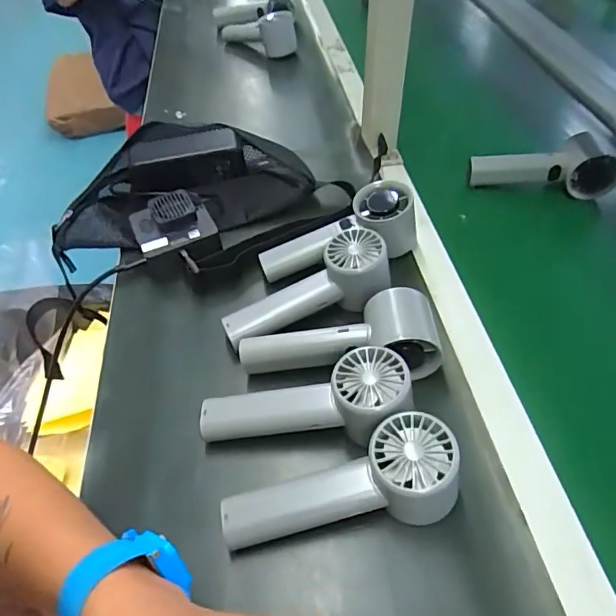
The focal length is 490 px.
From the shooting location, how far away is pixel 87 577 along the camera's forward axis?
219mm

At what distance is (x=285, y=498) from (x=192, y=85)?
102.7 centimetres

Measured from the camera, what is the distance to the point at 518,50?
3.146ft

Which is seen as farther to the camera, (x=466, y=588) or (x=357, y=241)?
(x=357, y=241)

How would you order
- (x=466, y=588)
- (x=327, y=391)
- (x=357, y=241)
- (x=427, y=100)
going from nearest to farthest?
(x=466, y=588), (x=327, y=391), (x=357, y=241), (x=427, y=100)

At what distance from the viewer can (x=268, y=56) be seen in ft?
2.914

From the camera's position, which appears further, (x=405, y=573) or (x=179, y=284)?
(x=179, y=284)

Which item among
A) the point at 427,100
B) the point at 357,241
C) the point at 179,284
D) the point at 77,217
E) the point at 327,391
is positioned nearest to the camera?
the point at 327,391

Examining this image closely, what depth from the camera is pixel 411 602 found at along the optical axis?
12.34 inches

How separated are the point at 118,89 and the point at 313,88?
70.9 centimetres

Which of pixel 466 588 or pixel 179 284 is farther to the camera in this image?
pixel 179 284

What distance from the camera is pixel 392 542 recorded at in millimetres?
330

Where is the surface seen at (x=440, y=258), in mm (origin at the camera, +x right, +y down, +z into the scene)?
(129, -49, 476)

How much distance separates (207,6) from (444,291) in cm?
87.1

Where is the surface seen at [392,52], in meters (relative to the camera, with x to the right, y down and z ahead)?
(0.099, -0.298, 0.567)

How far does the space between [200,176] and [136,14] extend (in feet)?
2.773

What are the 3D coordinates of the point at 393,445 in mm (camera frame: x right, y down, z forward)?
(54, 87, 312)

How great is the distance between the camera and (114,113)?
2084mm

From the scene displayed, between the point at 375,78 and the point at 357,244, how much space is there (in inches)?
10.72

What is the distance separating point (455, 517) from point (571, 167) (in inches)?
16.42

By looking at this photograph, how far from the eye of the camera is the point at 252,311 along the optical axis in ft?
1.427

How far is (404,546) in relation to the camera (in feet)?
1.075

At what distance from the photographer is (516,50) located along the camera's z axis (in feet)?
3.163
